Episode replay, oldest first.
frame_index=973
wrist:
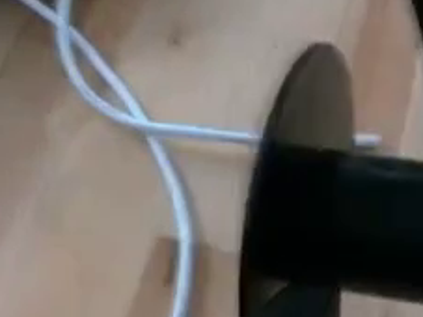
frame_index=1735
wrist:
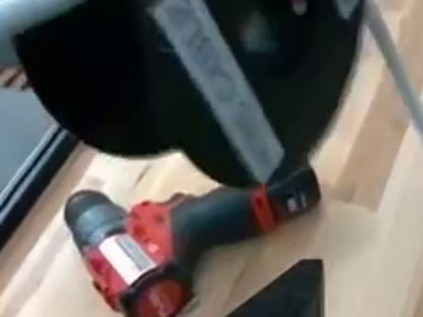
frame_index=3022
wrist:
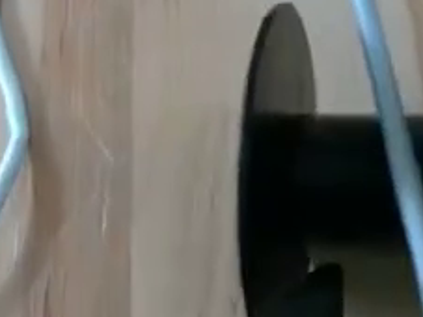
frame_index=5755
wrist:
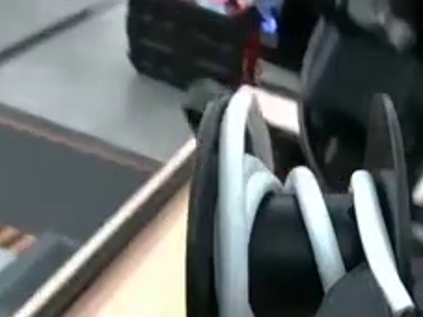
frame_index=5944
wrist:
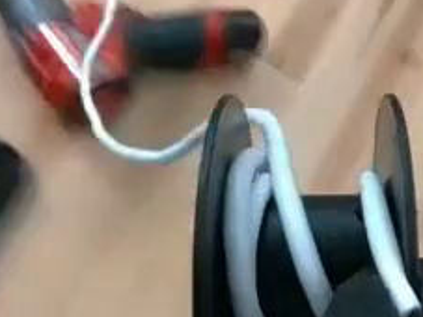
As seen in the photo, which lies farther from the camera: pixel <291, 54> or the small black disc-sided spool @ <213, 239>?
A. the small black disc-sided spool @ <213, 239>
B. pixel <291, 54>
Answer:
B. pixel <291, 54>
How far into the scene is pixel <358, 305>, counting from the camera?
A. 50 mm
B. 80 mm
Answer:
B. 80 mm
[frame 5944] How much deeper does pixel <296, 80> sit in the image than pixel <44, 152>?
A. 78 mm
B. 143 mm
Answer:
A. 78 mm
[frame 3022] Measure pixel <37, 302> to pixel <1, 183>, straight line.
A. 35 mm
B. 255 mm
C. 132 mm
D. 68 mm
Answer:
A. 35 mm
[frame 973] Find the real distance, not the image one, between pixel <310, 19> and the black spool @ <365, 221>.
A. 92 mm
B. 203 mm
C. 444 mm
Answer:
B. 203 mm
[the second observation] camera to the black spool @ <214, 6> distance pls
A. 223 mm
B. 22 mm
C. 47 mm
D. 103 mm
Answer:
D. 103 mm
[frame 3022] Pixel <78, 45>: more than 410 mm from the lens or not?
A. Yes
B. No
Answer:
B. No
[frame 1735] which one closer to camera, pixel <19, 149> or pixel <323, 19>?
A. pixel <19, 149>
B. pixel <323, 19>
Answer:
B. pixel <323, 19>
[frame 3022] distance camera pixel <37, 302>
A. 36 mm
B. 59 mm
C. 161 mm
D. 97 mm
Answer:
C. 161 mm
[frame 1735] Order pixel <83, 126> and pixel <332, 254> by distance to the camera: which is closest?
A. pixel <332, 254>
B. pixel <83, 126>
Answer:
B. pixel <83, 126>
